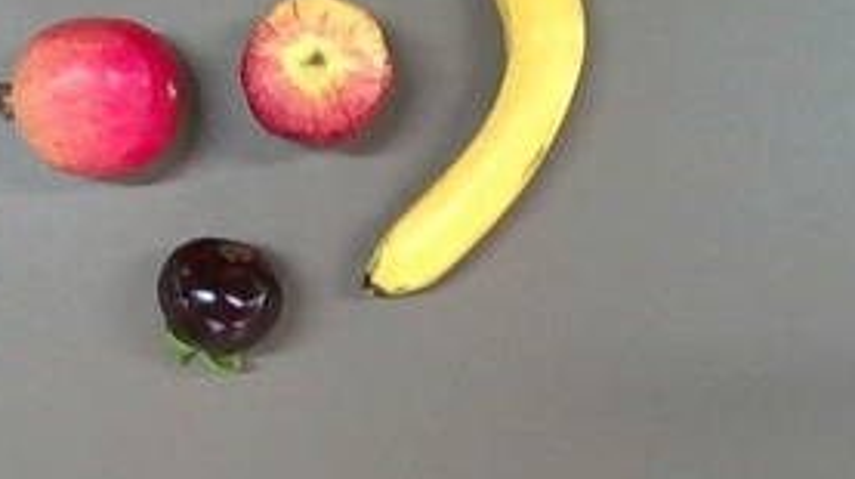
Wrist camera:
If I drag the small dark round fruit at [217, 285] straight toward the banana at [541, 7], which way does it move in the image, left or right? Right.
When the small dark round fruit at [217, 285] is pulled away from the banana at [541, 7], which side of the small dark round fruit at [217, 285] goes first, right or left? Left.
